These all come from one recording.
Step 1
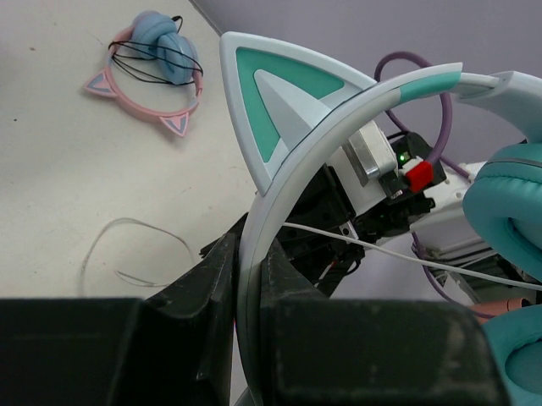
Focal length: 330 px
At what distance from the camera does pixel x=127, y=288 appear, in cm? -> 45.5
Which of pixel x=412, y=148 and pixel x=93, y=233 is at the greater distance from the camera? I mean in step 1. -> pixel x=93, y=233
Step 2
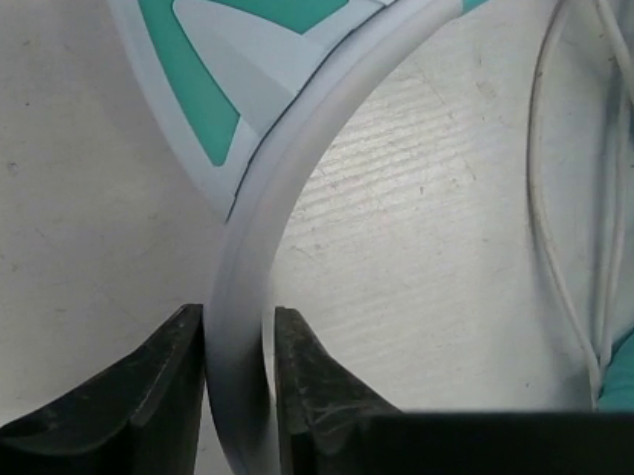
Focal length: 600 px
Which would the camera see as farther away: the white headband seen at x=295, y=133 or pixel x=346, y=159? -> pixel x=346, y=159
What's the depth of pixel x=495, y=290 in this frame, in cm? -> 17.8
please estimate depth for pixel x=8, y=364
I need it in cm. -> 15.0
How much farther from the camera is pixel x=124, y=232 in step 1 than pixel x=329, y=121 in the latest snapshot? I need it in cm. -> 37.0
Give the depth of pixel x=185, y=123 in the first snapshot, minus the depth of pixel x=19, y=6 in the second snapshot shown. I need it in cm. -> 45.4
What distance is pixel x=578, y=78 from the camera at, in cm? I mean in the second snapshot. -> 15.9
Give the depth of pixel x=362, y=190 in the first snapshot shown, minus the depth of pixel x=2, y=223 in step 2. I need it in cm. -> 13.9
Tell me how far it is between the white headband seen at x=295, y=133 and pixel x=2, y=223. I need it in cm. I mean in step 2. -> 7.7
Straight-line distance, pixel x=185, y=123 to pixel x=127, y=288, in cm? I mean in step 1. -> 28.9
